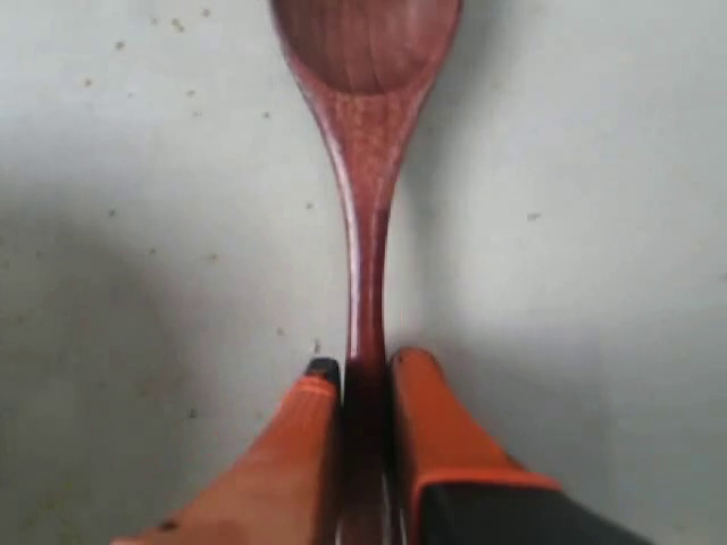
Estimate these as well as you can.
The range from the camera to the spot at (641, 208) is 13 centimetres.
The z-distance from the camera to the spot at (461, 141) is 13 centimetres.
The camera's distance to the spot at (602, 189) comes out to 13 centimetres.
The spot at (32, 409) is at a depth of 13 centimetres.
